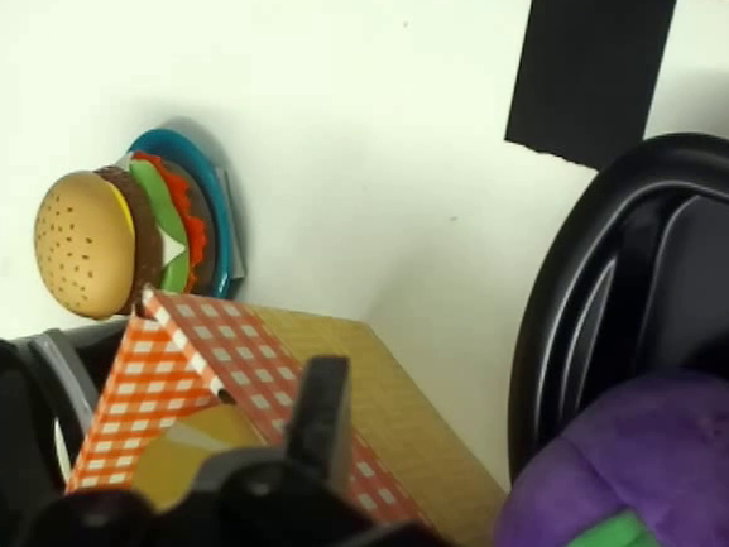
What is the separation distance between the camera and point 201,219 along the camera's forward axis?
41.1cm

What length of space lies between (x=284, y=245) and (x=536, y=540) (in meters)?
0.201

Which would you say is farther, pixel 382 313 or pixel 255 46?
pixel 255 46

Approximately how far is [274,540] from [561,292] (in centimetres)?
17.8

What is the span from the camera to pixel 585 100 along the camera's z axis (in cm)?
28.7

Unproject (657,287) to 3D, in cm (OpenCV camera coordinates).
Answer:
(8.9, 0.4, 27.5)

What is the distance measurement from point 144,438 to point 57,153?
0.234m

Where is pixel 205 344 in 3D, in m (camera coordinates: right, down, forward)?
(-0.049, 0.022, 0.291)

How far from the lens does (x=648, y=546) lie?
218mm

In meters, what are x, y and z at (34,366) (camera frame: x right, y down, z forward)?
(-0.141, 0.040, 0.408)

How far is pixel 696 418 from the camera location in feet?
0.741

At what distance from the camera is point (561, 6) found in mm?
288

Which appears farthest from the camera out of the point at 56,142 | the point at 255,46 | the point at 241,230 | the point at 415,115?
the point at 56,142

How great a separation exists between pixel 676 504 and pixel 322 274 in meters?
0.198

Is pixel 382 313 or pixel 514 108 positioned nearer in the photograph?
pixel 514 108

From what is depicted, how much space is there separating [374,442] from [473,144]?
4.22 inches

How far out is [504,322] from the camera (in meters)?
0.323

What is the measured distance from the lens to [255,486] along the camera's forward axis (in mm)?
115

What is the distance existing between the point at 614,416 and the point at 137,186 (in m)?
0.245

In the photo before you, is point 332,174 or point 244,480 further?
point 332,174

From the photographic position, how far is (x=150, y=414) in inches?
13.37

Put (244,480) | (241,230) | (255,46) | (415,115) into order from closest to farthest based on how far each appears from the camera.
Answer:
(244,480) → (415,115) → (255,46) → (241,230)

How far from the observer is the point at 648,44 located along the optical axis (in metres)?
0.269
